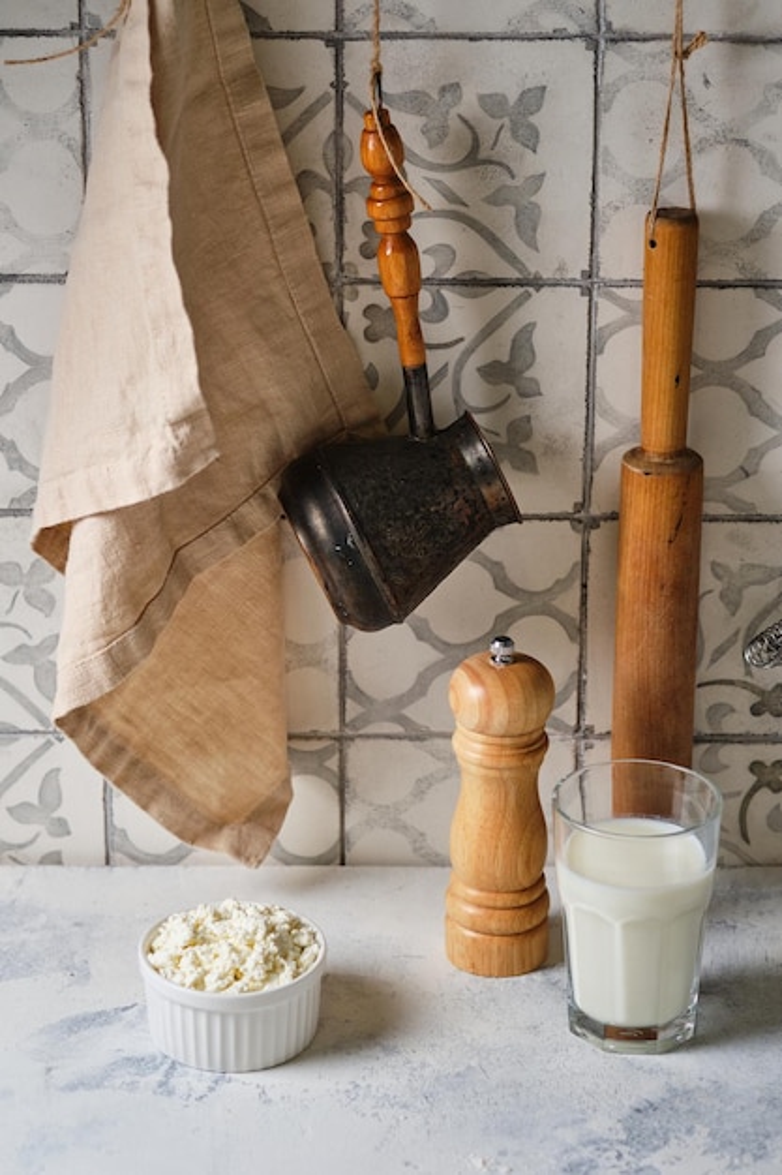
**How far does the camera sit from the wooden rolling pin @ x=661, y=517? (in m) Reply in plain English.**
The wooden rolling pin @ x=661, y=517 sits 1.280 m from the camera.

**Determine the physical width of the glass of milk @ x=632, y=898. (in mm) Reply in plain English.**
The glass of milk @ x=632, y=898 measures 70 mm across.

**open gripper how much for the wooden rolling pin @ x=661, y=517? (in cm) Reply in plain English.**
For the wooden rolling pin @ x=661, y=517, the width is 4.0 cm.

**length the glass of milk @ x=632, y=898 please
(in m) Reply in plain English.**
Based on the photo, the length of the glass of milk @ x=632, y=898 is estimated at 0.140 m.

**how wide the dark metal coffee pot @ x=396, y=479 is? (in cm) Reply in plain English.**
A gripper closing on the dark metal coffee pot @ x=396, y=479 needs an opening of about 9.8 cm.

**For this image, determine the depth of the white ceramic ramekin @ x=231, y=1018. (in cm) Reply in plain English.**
Seen from the camera, the white ceramic ramekin @ x=231, y=1018 lies at a depth of 120.0 cm.

